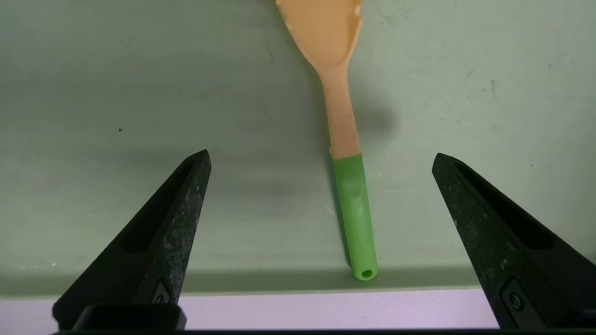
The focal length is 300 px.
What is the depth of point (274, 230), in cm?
16.3
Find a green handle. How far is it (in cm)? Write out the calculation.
Position in the image: (356, 218)
Edge pixels: (342, 220), (370, 216)
Span in pixels = sqrt((370 - 342)^2 + (220 - 216)^2) = 28 px
Physical span: about 1.4 cm
Depth = focal length * physical span / span in pixels = 300 * 1.4 / 28 = 15.0 cm
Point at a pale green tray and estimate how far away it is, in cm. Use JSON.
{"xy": [139, 93], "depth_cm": 13.5}
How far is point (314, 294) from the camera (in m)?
0.181
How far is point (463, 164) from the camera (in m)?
0.109
